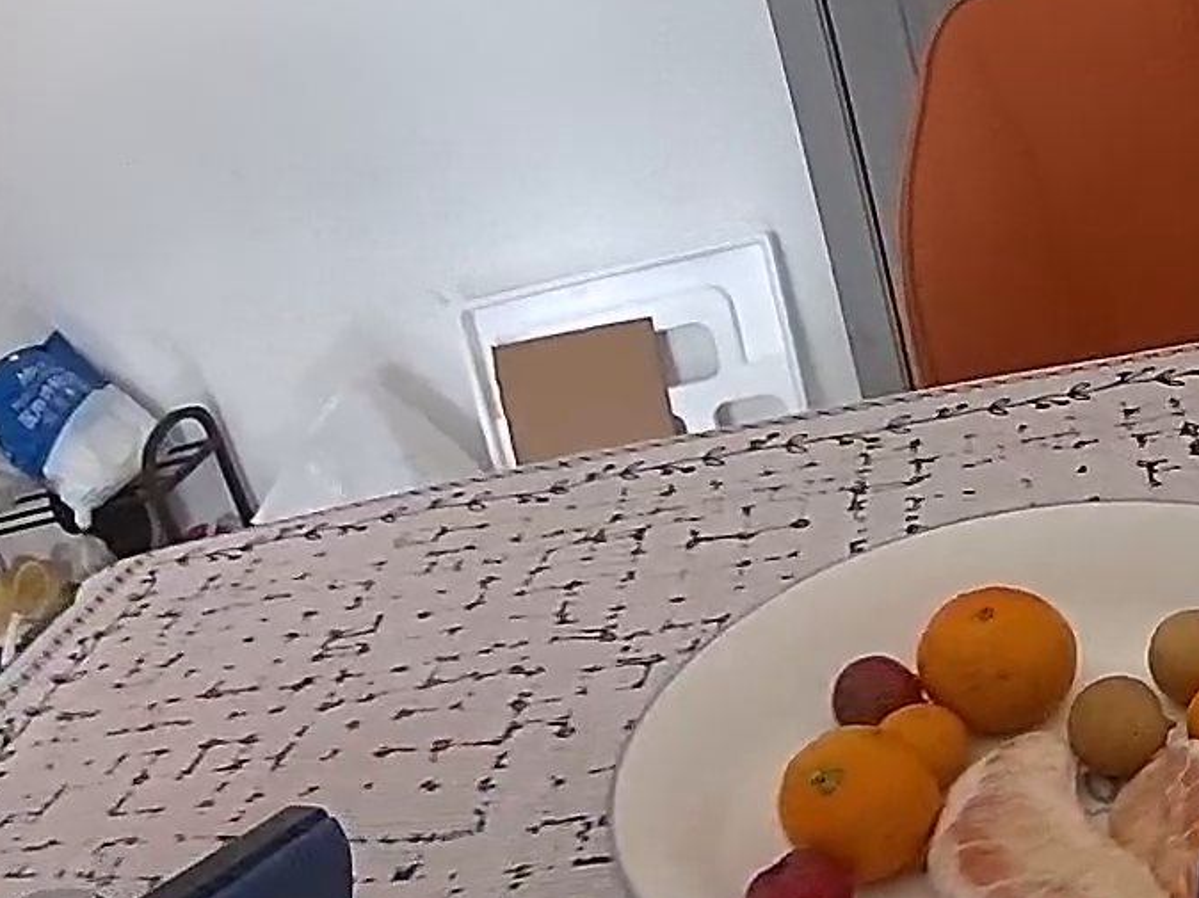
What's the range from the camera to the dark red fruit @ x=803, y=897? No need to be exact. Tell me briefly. The depth at the dark red fruit @ x=803, y=897 is 0.29 metres.
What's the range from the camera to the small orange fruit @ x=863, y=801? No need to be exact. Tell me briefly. The depth at the small orange fruit @ x=863, y=801 is 0.30 metres.
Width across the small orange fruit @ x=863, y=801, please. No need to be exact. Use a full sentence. To grasp the small orange fruit @ x=863, y=801, the gripper must open about 0.04 metres.
